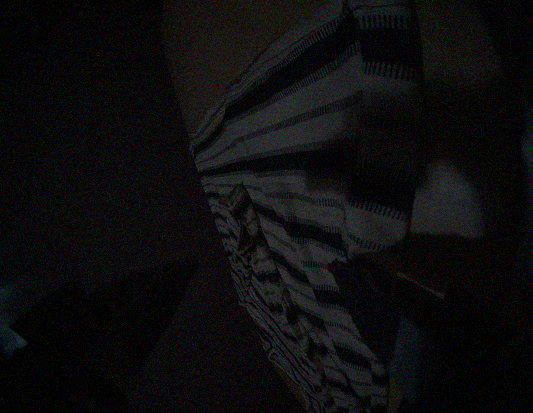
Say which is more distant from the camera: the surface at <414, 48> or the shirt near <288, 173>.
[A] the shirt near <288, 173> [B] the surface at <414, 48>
A
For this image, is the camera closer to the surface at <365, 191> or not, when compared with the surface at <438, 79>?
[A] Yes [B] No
B
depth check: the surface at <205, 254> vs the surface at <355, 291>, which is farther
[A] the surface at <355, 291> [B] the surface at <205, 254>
B
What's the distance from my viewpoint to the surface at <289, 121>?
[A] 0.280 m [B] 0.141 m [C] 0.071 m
B
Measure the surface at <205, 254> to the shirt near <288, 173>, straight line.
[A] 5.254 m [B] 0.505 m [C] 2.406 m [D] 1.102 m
D
